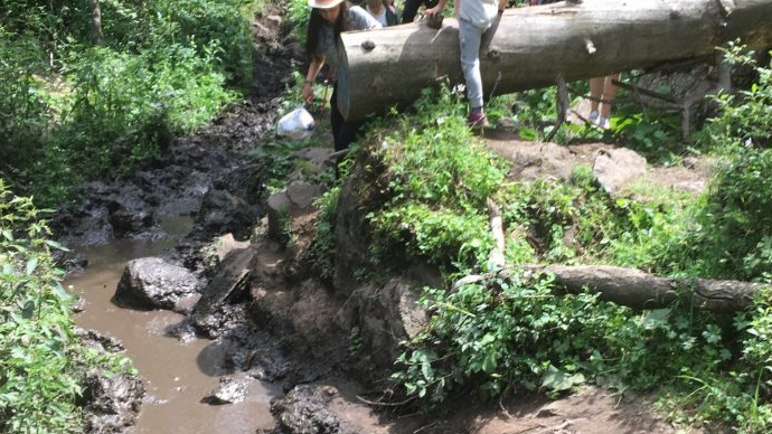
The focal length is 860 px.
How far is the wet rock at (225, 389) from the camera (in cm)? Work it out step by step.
Edge pixels: (203, 398), (246, 392)
True size ~ 36.4 cm
Size in pixels = sqrt((246 - 203)**2 + (398 - 392)**2) = 43 px
Distance from the camera = focal length * true size / size in pixels = 860 * 36.4 / 43 = 728.0 cm
